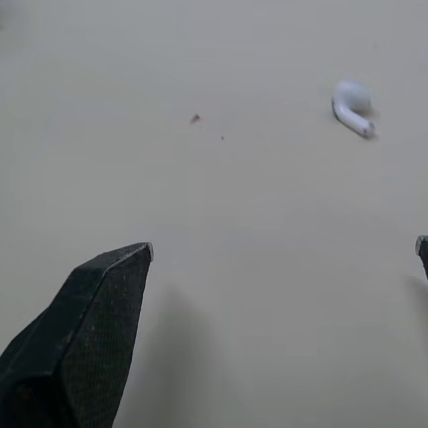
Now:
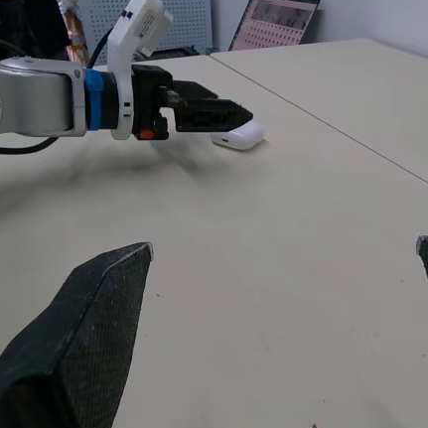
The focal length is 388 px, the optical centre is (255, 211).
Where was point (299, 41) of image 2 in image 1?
out of view
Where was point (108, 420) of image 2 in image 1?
on the gripper
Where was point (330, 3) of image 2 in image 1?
out of view
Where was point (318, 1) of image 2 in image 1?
out of view
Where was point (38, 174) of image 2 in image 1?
out of view
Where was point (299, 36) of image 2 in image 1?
out of view
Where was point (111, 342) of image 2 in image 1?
on the gripper
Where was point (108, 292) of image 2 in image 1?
on the gripper
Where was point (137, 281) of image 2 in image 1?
on the gripper
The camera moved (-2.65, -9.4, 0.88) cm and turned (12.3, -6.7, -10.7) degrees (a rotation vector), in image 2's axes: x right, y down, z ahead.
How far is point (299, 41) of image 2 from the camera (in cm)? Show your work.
Match in image 1: out of view, so can't triangulate
Depth by eye: about 101.0 cm
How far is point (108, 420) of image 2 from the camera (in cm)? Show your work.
Match in image 1: it moves with the camera, so can't triangulate
Depth by eye: about 7.3 cm
